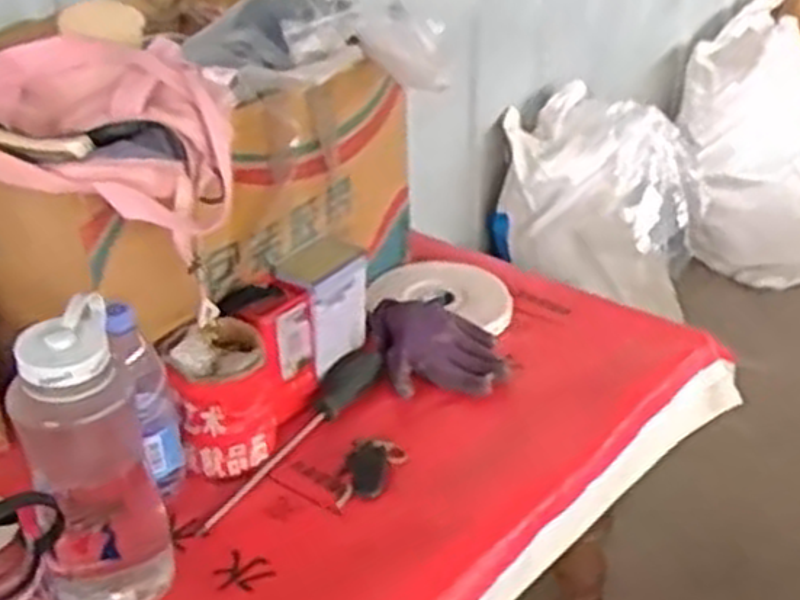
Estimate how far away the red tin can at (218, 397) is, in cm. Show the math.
Opposite edges: (211, 325), (247, 475)
Real span ≈ 14.7 cm
Span in pixels = sqrt((247 - 211)^2 + (475 - 325)^2) = 154 px
Focal length ≈ 1080 px
Depth = focal length * real span / span in pixels = 1080 * 14.7 / 154 = 103.1 cm
